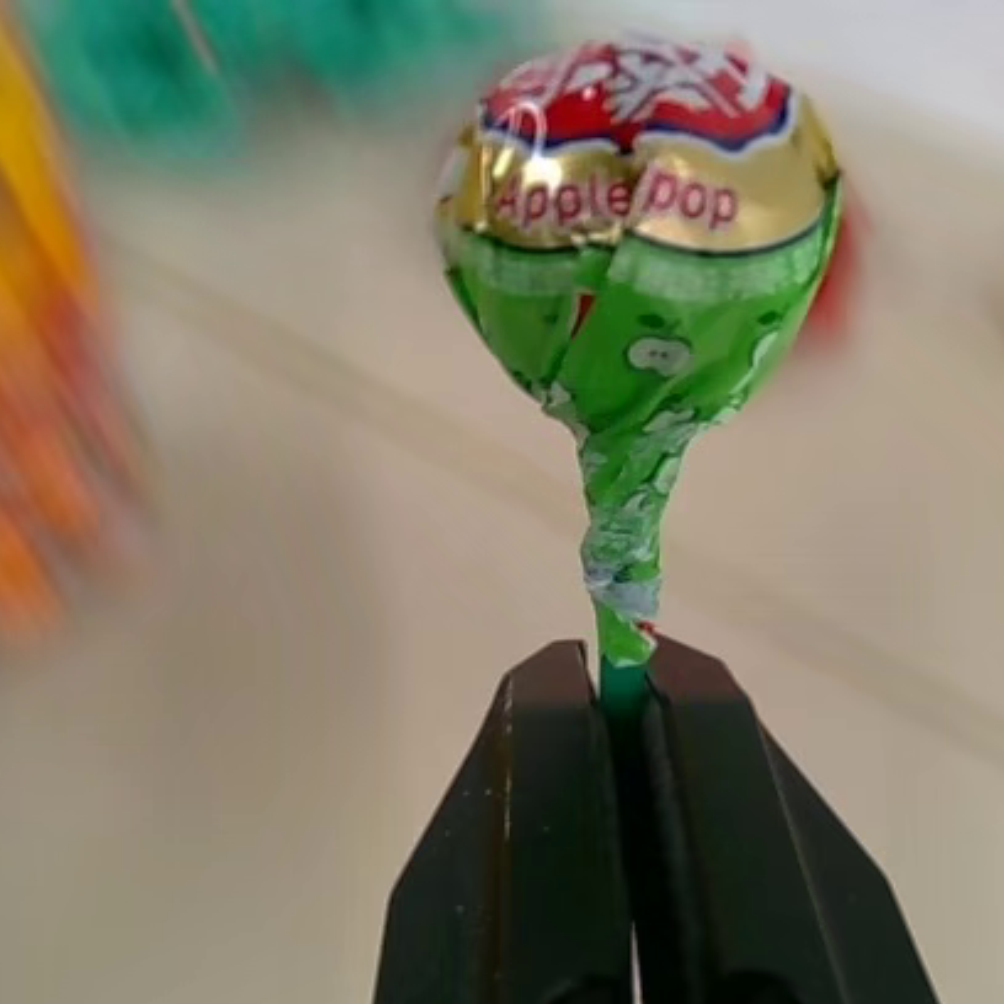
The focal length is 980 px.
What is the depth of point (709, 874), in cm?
6.3
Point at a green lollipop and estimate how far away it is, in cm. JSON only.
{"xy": [636, 232], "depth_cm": 7.6}
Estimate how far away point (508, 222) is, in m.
0.079
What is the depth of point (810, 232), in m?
0.080
